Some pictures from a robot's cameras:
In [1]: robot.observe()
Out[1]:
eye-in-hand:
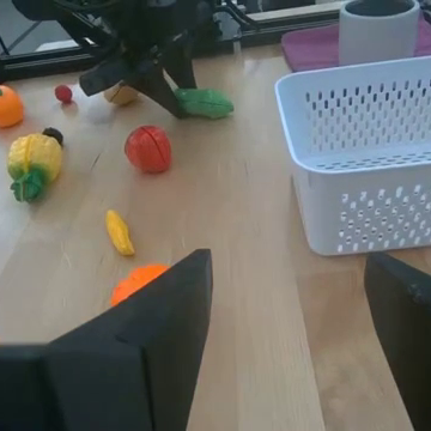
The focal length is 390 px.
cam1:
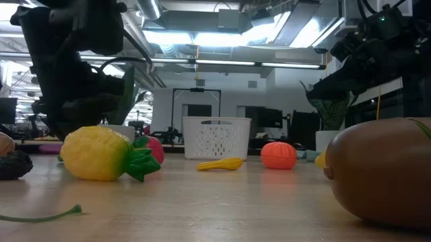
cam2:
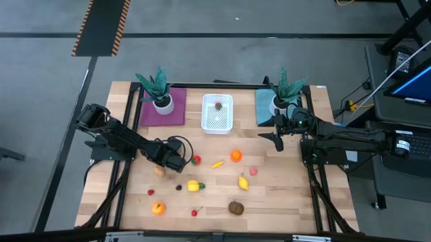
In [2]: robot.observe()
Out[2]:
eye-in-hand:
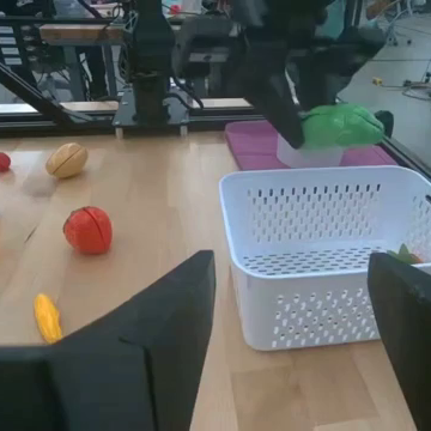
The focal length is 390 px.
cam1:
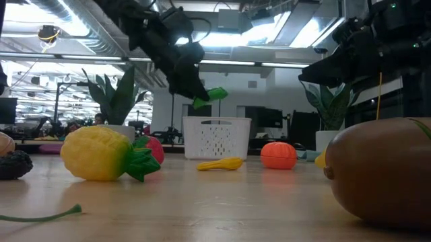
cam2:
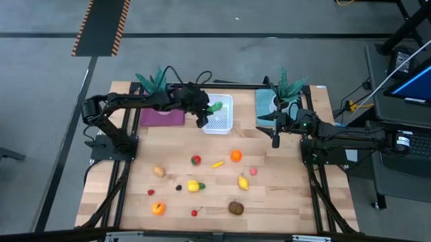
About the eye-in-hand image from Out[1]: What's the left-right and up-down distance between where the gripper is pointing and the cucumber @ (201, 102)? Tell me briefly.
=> You point straight at the cucumber @ (201, 102) after moving 71mm left and 16mm up.
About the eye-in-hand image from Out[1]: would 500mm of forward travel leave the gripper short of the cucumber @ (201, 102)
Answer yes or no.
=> no
